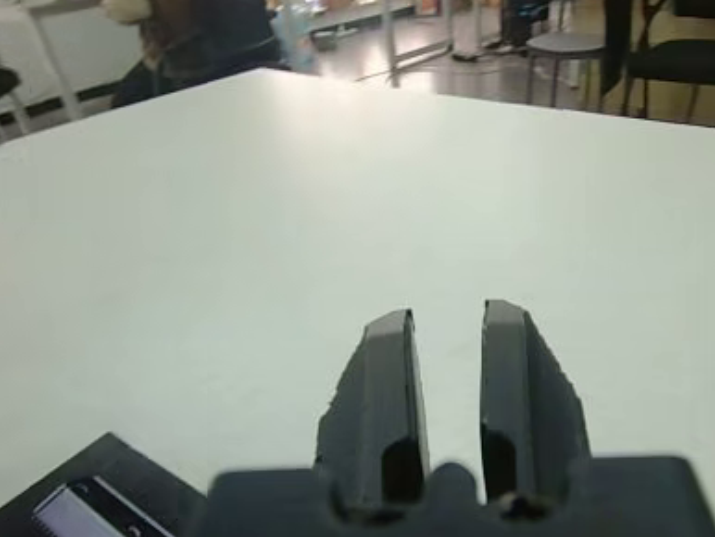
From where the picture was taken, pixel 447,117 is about 64.2 cm away.
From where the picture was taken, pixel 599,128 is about 53.7 cm away.
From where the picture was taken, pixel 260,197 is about 51.0 cm away.
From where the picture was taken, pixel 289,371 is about 28.8 cm away.
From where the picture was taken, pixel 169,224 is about 48.3 cm away.
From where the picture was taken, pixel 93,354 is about 33.3 cm away.
